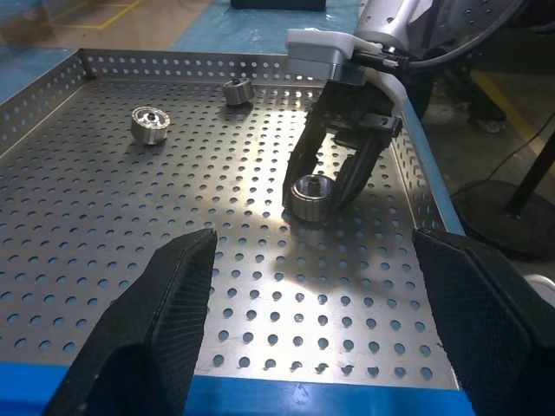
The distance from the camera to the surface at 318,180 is 27.2 centimeters.
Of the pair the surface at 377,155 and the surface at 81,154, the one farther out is the surface at 81,154.
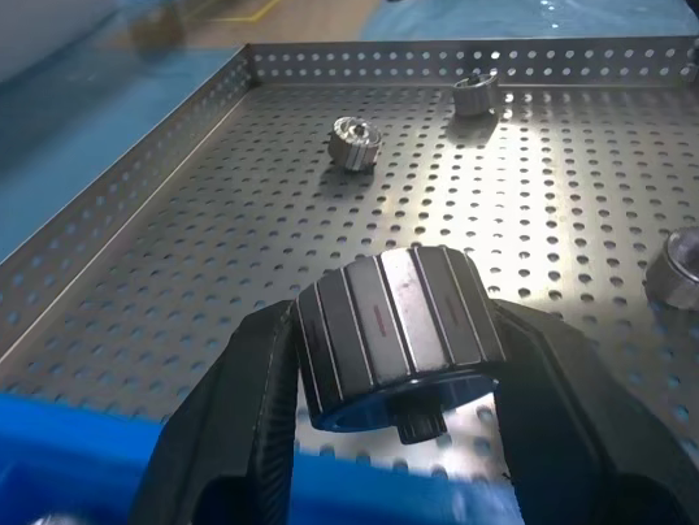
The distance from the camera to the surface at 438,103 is 43.0 centimeters.
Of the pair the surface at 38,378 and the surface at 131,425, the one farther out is the surface at 38,378.
